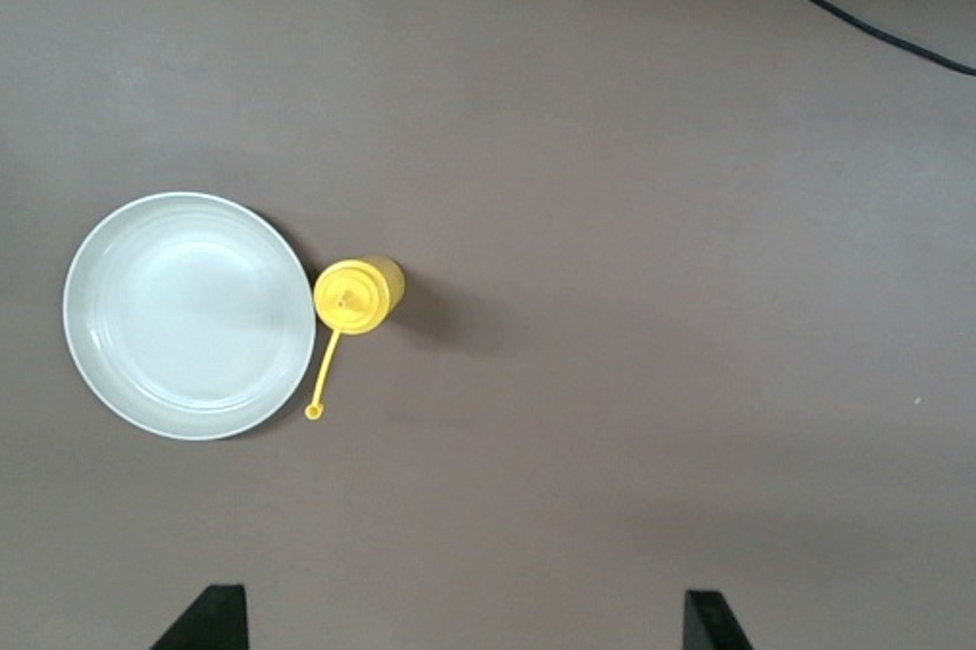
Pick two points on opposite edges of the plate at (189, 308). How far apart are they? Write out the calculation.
Real size: about 19.6 cm
Edges: (189, 193), (189, 439)
Size in the image = 439 - 193 = 246 px
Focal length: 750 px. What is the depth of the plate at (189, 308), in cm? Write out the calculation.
Depth = focal length * real size / size in the image = 750 * 19.6 / 246 = 59.8 cm
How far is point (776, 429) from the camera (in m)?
0.634
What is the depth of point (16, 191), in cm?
59.5
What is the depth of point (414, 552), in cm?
64.2
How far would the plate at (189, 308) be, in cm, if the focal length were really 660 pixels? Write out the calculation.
Depth = focal length * real size / size in the image = 660 * 19.6 / 246 = 52.6 cm
